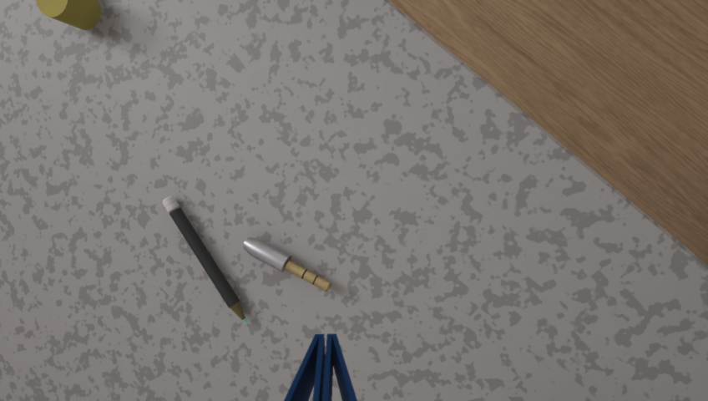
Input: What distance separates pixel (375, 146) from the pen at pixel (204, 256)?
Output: ~5.1 inches
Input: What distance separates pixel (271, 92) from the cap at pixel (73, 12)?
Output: ~5.3 inches
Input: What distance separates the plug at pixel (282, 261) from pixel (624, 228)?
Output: ~7.4 inches
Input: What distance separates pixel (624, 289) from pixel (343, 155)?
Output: ~6.6 inches
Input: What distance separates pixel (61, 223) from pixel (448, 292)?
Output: ~10.7 inches
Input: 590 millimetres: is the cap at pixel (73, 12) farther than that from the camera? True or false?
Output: false
